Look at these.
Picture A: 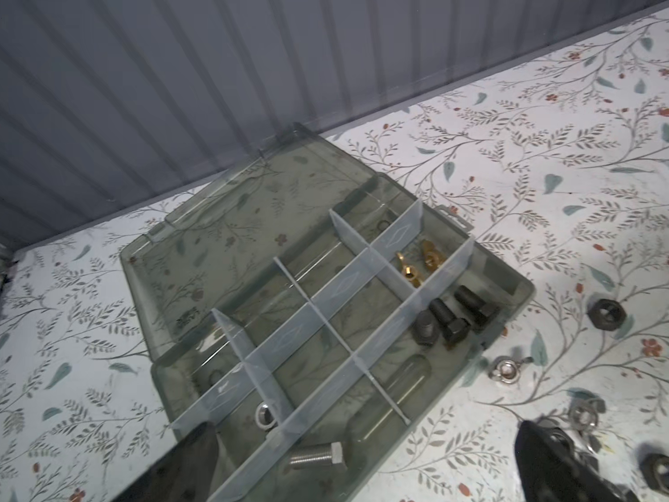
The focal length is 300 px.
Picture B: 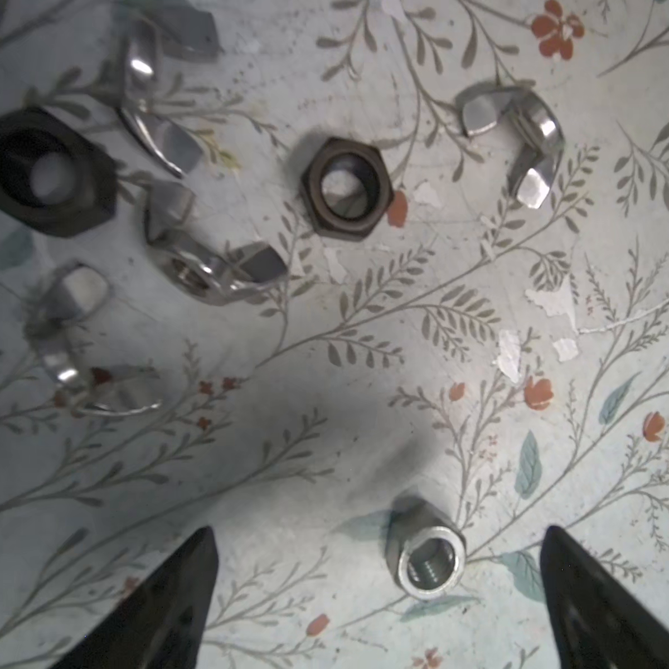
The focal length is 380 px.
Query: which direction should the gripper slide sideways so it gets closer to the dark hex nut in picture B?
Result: left
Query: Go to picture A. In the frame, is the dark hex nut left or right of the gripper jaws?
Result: right
